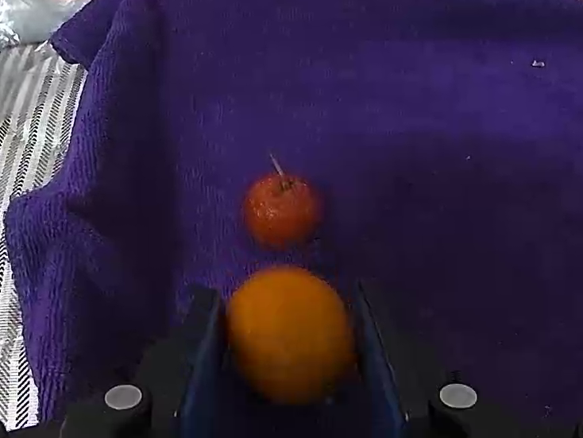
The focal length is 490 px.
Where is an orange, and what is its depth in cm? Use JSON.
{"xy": [290, 336], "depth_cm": 10.2}
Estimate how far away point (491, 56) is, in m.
0.226
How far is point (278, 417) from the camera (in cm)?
12.0
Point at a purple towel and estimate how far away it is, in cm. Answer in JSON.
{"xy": [511, 156], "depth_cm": 18.6}
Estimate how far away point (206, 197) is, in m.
0.165
